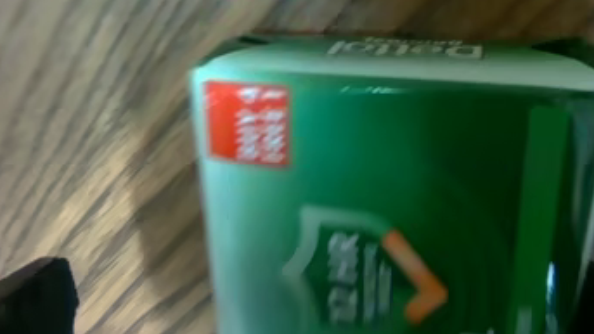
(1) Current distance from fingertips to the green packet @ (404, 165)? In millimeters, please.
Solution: 39 millimeters
